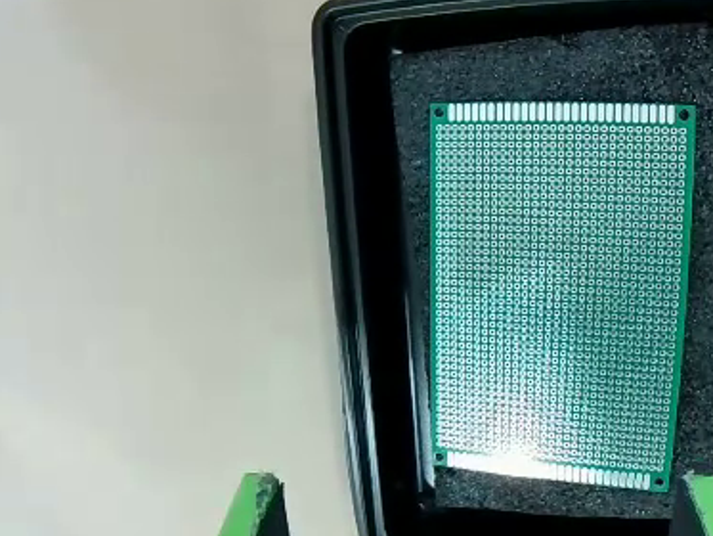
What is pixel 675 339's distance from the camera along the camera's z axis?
0.191 m

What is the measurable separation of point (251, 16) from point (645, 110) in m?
0.144

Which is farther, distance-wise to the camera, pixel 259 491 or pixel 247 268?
pixel 247 268

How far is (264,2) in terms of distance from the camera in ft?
0.784

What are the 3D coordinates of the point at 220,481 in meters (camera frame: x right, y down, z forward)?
(-0.061, 0.091, 0.287)

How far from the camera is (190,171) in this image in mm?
264

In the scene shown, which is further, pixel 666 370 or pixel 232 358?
pixel 232 358

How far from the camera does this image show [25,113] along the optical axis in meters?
0.297

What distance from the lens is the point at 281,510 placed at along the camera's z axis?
13.0cm

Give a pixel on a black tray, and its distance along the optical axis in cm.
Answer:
(348, 280), 21.2 cm

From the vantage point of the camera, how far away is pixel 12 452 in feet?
1.142

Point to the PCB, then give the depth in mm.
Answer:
[561,291], 204 mm

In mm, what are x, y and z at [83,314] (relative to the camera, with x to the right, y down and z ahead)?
(-127, 20, 302)

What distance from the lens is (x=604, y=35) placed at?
0.186 m

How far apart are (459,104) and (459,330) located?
0.234ft

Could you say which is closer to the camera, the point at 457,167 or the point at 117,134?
the point at 457,167

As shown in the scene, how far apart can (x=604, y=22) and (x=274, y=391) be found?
179mm

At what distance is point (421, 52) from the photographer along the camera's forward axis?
0.210m

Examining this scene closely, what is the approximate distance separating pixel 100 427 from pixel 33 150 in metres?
0.134
